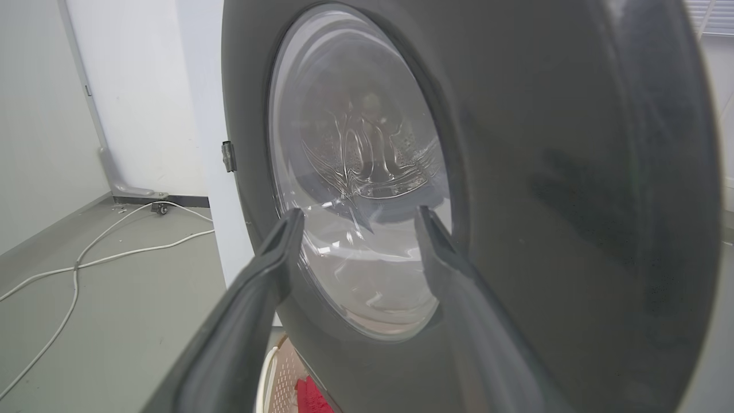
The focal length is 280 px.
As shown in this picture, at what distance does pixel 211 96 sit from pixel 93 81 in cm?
93.2

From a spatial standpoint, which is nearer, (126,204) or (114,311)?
(114,311)

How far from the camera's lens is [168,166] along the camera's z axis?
43.02 inches

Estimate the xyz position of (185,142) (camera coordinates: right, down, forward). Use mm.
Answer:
(-670, -211, 1043)

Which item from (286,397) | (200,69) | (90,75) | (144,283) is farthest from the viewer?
(90,75)

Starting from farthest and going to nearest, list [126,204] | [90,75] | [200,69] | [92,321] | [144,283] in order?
[126,204], [90,75], [144,283], [92,321], [200,69]

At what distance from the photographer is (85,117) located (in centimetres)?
95.7

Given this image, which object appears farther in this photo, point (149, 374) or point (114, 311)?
point (114, 311)

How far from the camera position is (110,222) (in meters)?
1.041

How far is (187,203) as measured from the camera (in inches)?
45.96

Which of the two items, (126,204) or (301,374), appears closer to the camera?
(301,374)

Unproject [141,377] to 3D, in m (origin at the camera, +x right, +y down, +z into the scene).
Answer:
(-0.460, 0.370, 0.556)

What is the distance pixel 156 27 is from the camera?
861 millimetres

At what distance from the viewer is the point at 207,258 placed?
0.897 metres

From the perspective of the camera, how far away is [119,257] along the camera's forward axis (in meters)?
0.880

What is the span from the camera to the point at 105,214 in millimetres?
1084

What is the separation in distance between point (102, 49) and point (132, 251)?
0.681 m

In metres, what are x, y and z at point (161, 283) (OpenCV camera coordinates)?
(-0.582, 0.244, 0.792)

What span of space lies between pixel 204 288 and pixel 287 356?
42.6cm

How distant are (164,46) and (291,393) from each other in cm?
106.6

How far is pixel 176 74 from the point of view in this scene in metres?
0.923

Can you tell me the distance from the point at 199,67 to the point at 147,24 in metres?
0.742

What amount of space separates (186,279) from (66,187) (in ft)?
1.912
